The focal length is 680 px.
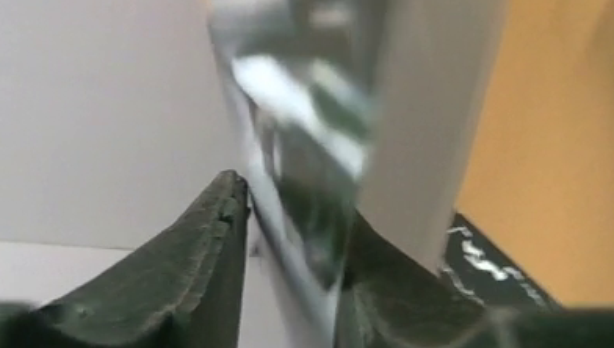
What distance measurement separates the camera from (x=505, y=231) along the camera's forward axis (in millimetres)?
548

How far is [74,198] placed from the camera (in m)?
0.811

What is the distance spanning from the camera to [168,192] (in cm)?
85.9

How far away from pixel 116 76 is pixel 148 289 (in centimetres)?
72.5

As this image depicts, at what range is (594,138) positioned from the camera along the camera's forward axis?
0.481 m

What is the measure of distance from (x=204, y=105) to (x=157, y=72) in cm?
7.3

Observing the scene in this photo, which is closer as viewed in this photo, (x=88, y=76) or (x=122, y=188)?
(x=88, y=76)

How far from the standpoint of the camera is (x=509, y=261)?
542 mm

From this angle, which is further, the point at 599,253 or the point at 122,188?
the point at 122,188

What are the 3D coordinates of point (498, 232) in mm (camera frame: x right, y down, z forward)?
(153, 46, 554)

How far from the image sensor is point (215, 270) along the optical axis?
9.5cm

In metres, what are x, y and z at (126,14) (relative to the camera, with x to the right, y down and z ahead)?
(-0.205, -0.180, 0.746)

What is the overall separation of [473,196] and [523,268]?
0.079m

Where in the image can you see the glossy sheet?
(340, 7)

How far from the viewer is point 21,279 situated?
735 mm

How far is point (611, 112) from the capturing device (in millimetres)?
470

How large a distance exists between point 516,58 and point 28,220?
1.894ft
